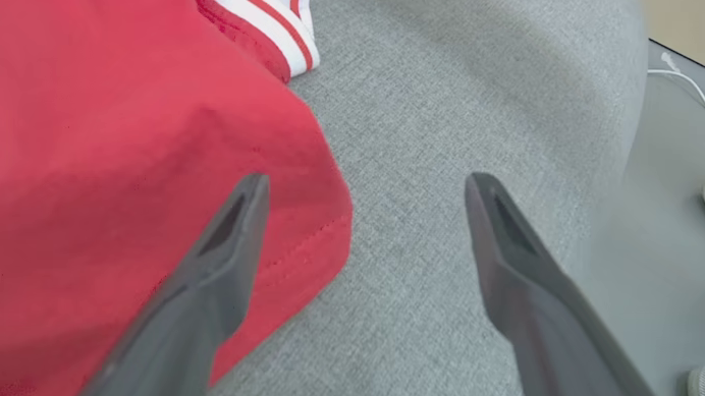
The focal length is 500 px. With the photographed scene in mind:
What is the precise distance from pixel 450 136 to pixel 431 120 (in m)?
0.01

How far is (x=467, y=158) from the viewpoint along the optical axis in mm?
206

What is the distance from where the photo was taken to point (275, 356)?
135mm

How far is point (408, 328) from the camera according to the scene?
0.512 feet

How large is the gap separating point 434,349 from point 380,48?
141mm

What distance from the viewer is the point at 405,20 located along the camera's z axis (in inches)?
9.90

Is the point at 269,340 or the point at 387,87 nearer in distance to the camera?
the point at 269,340

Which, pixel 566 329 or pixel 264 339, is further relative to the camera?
pixel 264 339

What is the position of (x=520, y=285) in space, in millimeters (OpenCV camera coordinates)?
(25, 13, 73)

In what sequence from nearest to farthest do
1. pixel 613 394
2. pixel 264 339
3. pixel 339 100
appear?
pixel 613 394, pixel 264 339, pixel 339 100

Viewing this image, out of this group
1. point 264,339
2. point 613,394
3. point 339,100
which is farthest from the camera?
point 339,100

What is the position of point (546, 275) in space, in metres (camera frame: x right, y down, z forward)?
(0.029, 0.012, 0.073)

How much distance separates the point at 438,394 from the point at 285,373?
0.05 m

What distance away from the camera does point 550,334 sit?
6.7 cm

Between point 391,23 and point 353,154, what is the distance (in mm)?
96

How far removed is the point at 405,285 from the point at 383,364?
28mm

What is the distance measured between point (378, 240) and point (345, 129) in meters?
0.05

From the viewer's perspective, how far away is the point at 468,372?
0.15m

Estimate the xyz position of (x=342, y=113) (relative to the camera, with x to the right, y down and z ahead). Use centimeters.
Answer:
(-0.3, -3.4, 19.6)

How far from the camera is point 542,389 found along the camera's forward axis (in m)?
0.07

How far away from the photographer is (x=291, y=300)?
14.1cm

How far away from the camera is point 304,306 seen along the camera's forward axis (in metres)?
0.15

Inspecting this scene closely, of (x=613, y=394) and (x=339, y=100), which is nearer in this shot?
(x=613, y=394)
